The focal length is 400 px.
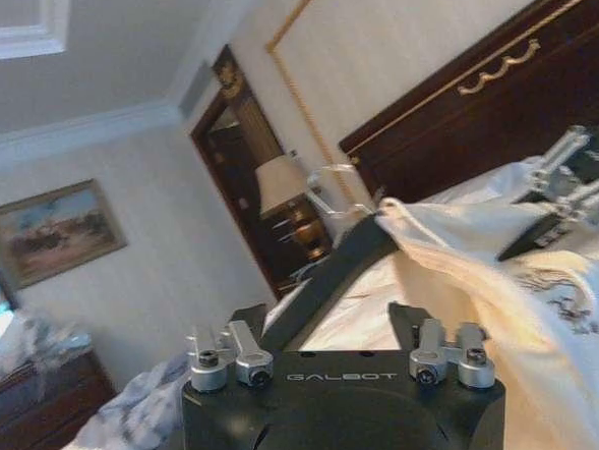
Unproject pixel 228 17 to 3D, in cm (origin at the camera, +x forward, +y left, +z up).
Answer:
(279.1, 49.6, 144.6)

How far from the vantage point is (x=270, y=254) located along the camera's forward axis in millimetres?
3777

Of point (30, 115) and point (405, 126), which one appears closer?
point (405, 126)

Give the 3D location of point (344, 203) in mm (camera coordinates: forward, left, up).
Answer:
(2667, -299, 146)

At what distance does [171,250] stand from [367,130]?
2.101 m

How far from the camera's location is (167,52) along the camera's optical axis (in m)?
3.089

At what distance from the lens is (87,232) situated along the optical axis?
318.0cm

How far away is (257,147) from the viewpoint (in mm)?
3078

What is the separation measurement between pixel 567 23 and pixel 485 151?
0.564m

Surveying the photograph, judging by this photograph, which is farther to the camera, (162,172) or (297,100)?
(162,172)

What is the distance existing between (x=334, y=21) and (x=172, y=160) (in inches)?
83.88

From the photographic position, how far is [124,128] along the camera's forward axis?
11.728 ft

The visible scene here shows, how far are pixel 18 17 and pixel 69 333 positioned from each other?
74.01 inches

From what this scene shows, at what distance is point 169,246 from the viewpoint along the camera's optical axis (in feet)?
11.484

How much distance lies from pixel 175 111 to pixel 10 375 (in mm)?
2494

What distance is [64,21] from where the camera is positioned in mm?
2274

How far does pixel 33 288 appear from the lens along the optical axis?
290.0 centimetres

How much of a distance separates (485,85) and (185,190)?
9.035ft

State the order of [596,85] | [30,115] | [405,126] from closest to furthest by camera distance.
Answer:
[596,85] < [405,126] < [30,115]

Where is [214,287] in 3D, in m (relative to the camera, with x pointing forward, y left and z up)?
(3.609, 0.763, -0.560)

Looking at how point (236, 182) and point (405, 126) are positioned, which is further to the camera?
point (236, 182)

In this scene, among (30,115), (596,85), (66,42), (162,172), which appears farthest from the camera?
(162,172)

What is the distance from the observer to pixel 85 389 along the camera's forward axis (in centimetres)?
247.9
